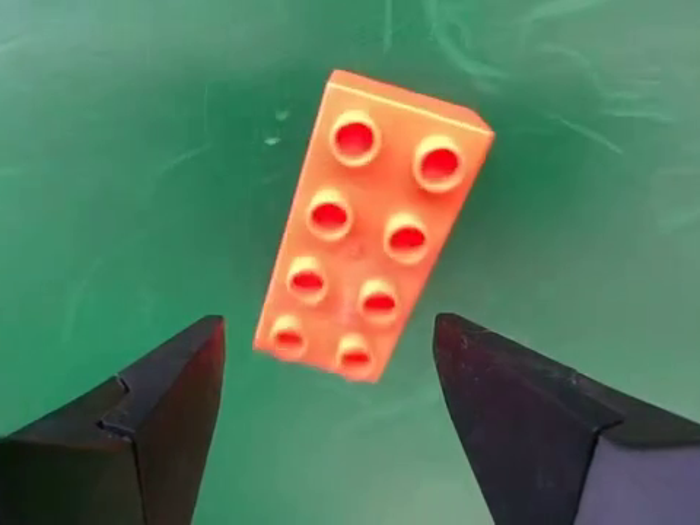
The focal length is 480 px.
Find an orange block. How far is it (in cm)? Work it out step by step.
Pixel: (397, 145)
Endpoints: (292, 208), (438, 253)
Size in the image = √((438 − 292)² + (253 − 208)²) = 153 px
Physical size ≈ 3.2 cm
Depth = focal length × physical size / size in the image = 480 × 3.2 / 153 = 10.0 cm
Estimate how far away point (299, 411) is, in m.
0.153
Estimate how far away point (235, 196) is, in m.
0.121
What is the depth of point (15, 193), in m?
0.130
